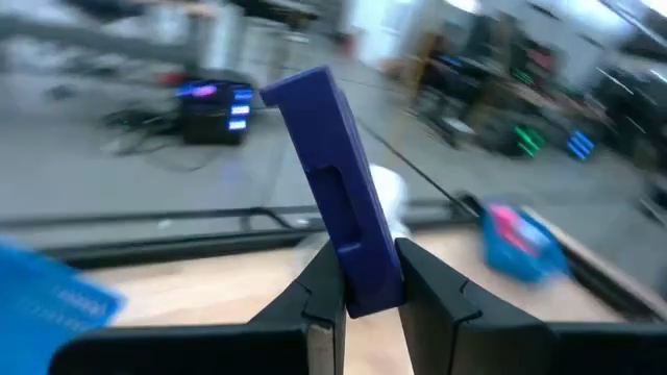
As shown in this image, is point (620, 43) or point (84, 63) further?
point (620, 43)

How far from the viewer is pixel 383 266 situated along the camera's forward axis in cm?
8.5

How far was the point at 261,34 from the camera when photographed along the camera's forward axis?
379.7 cm

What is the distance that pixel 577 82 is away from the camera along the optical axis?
3.992 meters

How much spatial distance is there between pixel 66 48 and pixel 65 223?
61.96 inches

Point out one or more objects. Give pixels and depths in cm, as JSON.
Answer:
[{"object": "blue-purple block", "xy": [334, 178], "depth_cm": 8.2}]

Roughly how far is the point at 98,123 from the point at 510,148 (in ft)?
13.553

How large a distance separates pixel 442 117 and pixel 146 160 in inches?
133.88

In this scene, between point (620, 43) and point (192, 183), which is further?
point (620, 43)

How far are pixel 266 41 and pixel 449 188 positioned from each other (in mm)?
2625

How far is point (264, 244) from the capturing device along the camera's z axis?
0.417 metres

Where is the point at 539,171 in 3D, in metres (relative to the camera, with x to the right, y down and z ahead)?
(2.405, -0.234, 3.969)

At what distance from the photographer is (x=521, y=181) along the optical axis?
3.481 metres

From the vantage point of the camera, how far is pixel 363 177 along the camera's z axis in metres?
0.080

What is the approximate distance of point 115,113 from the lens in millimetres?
2243

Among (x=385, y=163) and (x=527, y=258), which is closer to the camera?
(x=527, y=258)

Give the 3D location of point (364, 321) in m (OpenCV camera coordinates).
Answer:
(0.031, 0.146, 0.377)

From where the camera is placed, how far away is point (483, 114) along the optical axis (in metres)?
4.037
